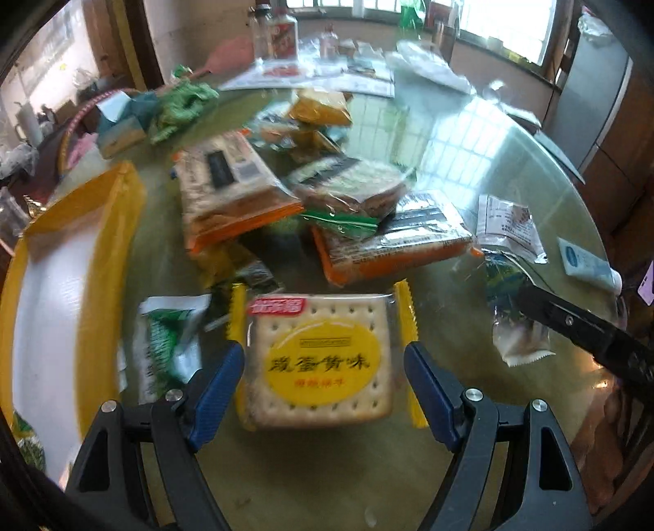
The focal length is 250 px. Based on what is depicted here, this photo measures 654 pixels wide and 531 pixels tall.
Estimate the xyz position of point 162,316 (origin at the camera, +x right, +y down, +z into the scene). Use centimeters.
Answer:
(-9.0, 2.2, 11.9)

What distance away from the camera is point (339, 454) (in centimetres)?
11.8

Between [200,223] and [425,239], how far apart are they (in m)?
0.13

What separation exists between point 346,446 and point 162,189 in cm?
27.4

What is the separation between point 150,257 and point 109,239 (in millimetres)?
46

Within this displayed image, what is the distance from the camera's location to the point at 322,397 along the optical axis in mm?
105

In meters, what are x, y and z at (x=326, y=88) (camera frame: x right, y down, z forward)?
(0.004, -0.295, 0.314)

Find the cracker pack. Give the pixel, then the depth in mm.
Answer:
[323,360], 111 mm

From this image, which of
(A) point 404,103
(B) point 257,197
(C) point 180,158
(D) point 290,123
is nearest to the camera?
(B) point 257,197

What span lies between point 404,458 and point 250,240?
17.7 centimetres

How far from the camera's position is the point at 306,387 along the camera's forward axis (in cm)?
10.6

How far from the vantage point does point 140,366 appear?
0.373 ft

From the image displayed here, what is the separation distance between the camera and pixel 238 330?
115 millimetres

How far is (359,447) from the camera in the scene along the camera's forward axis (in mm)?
120

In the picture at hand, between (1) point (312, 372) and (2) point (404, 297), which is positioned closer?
(1) point (312, 372)

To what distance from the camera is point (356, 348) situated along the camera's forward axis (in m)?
0.11

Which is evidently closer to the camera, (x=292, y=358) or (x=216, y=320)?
(x=292, y=358)

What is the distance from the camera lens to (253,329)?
0.380 feet

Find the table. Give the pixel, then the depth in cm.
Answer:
(311,470), 11.3 cm
